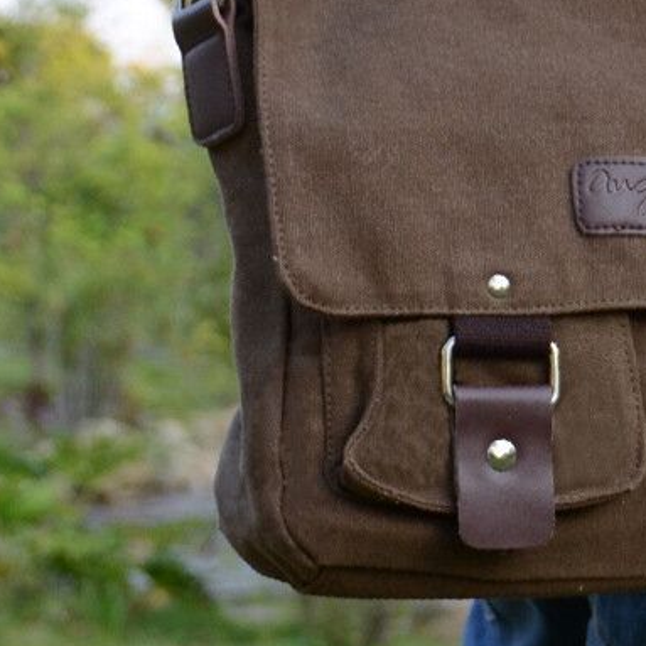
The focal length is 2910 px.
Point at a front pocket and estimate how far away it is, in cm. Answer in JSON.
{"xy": [420, 414], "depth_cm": 119.9}
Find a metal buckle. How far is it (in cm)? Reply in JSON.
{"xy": [449, 370], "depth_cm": 120.6}
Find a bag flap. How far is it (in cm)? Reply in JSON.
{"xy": [618, 90], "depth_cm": 124.4}
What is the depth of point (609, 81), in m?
1.244
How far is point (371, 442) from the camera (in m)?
1.185
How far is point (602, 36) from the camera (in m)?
1.255
